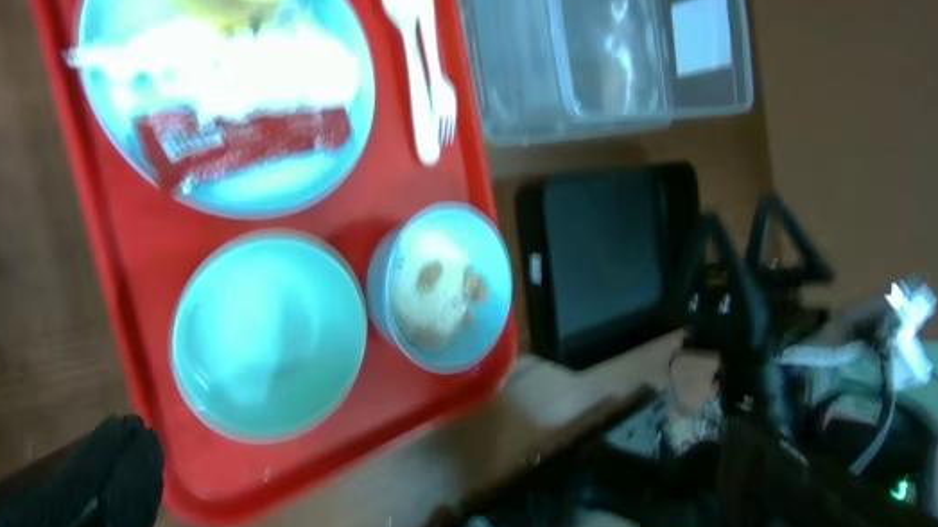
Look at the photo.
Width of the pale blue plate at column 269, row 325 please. approximately 118 millimeters
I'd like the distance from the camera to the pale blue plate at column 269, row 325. approximately 385 millimeters
